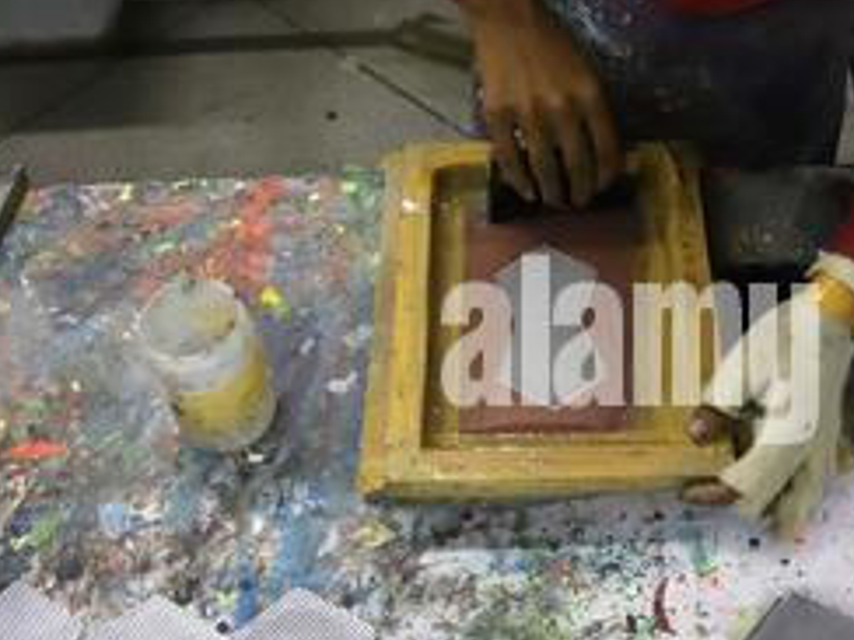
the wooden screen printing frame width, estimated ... 233mm
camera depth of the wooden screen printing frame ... 1095mm
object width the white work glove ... 86mm
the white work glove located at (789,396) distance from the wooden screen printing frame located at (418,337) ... 254mm
